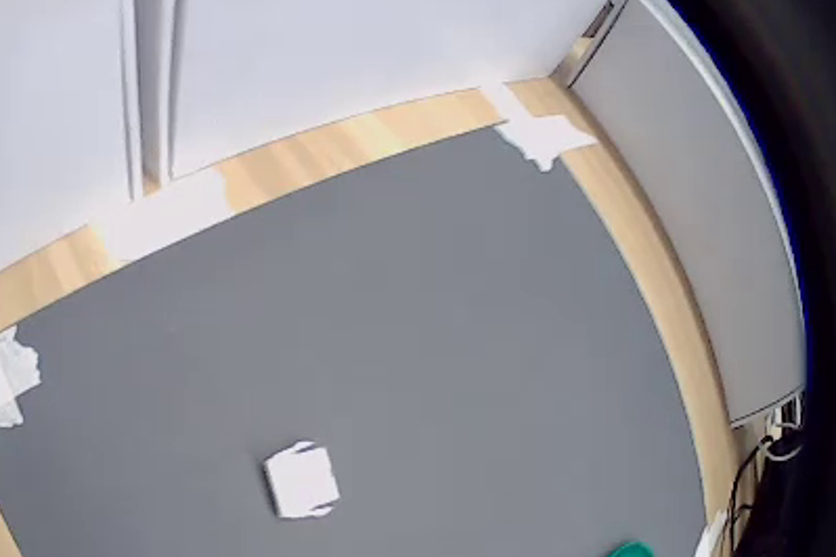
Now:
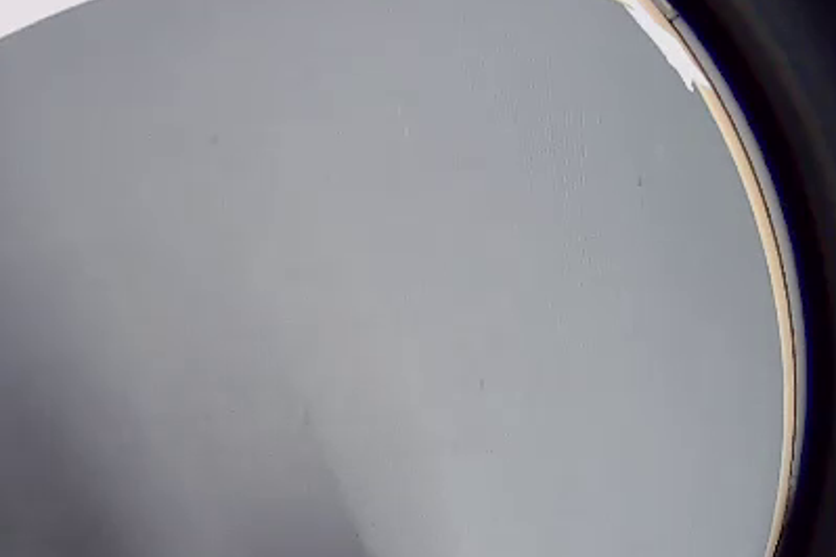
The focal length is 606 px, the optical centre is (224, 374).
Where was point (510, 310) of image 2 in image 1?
[378, 329]
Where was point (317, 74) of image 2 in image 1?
[303, 254]
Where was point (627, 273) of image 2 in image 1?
[440, 306]
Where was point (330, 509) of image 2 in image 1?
[321, 396]
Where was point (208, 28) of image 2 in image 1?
[264, 237]
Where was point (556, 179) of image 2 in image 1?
[400, 276]
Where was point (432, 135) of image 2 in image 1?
[345, 271]
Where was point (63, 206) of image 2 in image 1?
[226, 306]
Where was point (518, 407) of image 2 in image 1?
[385, 361]
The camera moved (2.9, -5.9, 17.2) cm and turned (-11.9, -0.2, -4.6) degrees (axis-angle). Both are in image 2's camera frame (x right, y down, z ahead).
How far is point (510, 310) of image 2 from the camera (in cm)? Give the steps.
Match in image 1: (378, 329)
Lens distortion: too large to triangulate
Estimated depth: about 8.3 cm
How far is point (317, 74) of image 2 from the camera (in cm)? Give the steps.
Match in image 1: (303, 254)
Lens distortion: too large to triangulate
Estimated depth: about 8.2 cm
